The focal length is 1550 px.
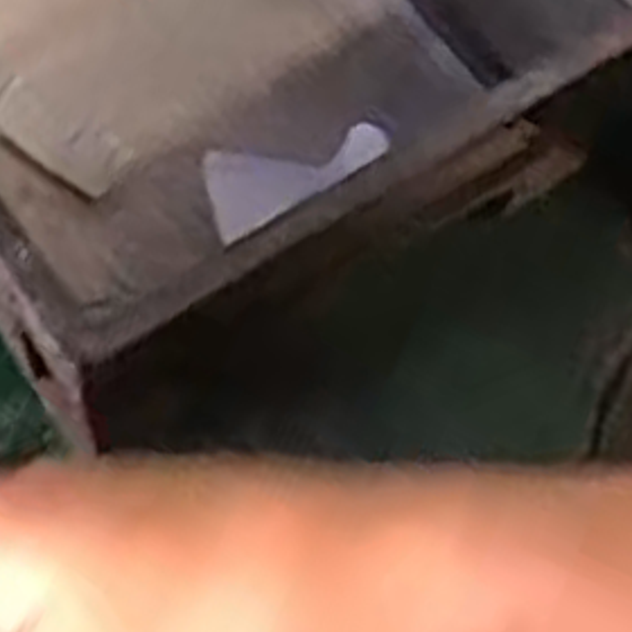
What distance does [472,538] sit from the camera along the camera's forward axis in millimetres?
270

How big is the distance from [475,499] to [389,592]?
2.6 centimetres

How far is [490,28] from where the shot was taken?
63.2 centimetres

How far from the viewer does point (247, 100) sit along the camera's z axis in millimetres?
642

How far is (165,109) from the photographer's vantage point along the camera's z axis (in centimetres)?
63.5

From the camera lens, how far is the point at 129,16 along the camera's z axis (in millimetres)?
652

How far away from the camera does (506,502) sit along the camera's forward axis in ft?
0.913

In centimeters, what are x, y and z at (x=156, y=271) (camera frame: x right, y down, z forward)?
(-6.2, -1.7, 60.1)

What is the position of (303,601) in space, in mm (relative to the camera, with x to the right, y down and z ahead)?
(-2, 46, 258)

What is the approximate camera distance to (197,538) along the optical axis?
0.862 feet

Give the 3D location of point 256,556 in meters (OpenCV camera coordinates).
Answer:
(-0.010, 0.039, 0.261)

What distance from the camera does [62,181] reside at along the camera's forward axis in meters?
0.617

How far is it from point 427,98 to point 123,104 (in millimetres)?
125

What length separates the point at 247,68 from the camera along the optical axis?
25.39 inches
